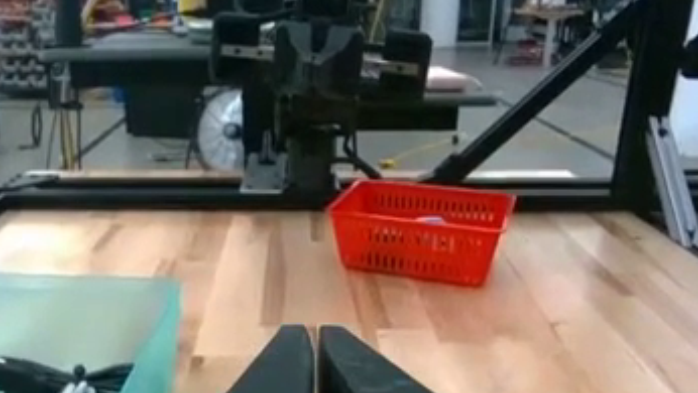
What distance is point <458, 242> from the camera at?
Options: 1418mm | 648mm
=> 648mm
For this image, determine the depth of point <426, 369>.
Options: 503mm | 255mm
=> 503mm
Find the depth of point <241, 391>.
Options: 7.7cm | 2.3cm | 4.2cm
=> 7.7cm
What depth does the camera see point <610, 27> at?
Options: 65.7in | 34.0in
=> 34.0in
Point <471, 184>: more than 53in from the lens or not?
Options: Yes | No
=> No
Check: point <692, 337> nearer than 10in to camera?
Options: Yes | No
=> No
